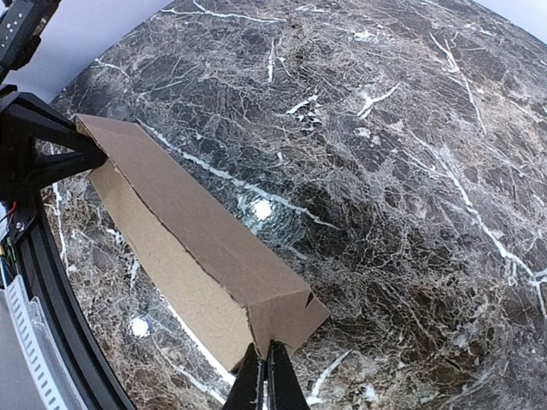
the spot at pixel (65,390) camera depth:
22 centimetres.
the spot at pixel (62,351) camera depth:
24 centimetres.
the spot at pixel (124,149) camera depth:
17 centimetres.
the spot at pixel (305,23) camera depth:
35 centimetres.
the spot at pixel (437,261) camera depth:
20 centimetres.
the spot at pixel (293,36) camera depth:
34 centimetres.
